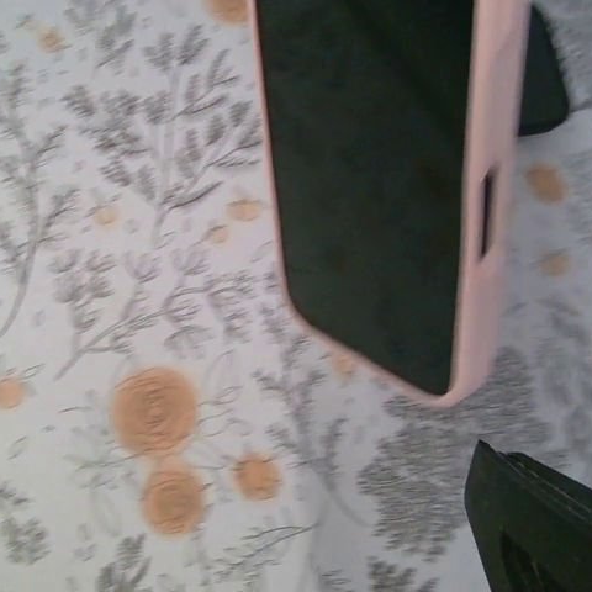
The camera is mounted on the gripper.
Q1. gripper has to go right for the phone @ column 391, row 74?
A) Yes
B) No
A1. A

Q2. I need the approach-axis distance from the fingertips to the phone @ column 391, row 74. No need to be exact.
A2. 2 inches.

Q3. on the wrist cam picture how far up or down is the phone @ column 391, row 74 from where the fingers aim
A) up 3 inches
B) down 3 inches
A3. A

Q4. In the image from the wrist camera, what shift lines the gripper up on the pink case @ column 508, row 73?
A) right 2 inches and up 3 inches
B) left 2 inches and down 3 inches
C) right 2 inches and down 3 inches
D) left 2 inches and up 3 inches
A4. A

